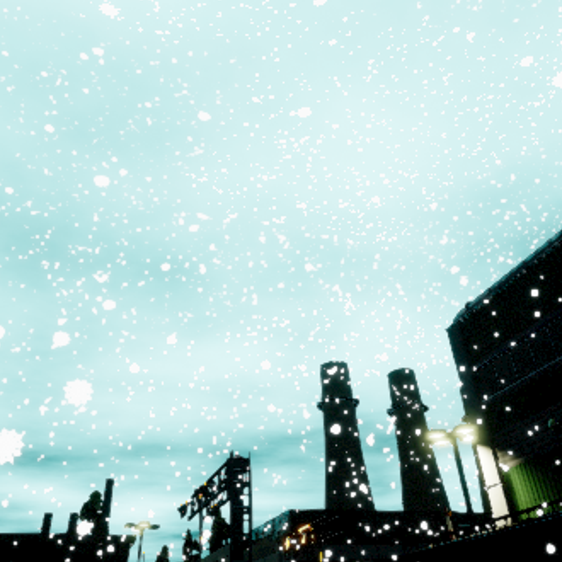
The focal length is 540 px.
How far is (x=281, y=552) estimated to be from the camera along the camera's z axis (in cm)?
4551

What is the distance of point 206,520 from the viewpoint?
51.5 feet

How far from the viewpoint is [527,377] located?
906 inches

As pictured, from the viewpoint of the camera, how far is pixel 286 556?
1750 inches

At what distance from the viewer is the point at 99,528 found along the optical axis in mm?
70863

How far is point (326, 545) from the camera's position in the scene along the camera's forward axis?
4430 cm

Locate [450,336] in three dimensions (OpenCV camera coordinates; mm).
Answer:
(8525, 2688, 27806)

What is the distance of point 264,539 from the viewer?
49.5 m

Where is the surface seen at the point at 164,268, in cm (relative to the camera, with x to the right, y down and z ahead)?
(-195, -24, 912)

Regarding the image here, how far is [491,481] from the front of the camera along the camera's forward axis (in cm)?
2404

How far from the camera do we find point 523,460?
22743mm

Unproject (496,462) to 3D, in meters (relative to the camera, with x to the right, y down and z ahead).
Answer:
(9.15, 7.60, 23.94)
